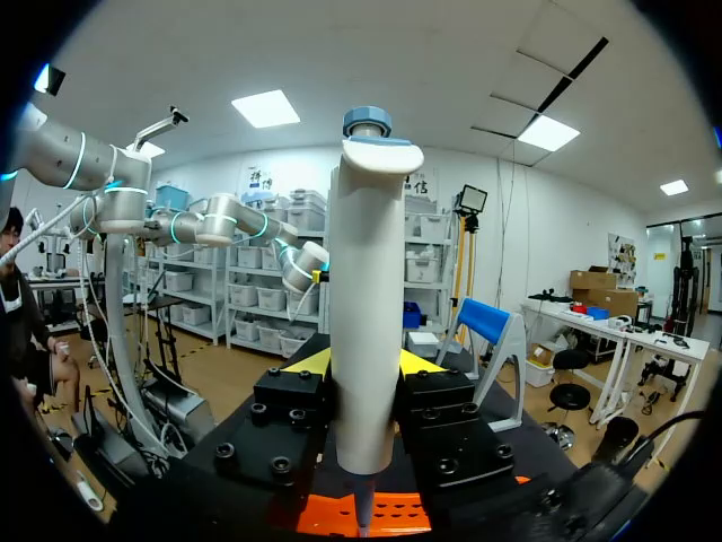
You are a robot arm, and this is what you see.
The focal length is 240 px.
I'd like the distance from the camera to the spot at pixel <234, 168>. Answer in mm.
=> 2909 mm
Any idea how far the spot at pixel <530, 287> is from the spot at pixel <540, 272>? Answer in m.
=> 0.26 m
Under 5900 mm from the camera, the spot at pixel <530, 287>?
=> yep
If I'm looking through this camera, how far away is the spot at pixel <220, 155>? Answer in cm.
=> 292 cm
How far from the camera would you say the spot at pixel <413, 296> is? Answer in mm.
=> 2685 mm
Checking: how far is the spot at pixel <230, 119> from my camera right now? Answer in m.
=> 2.03 m
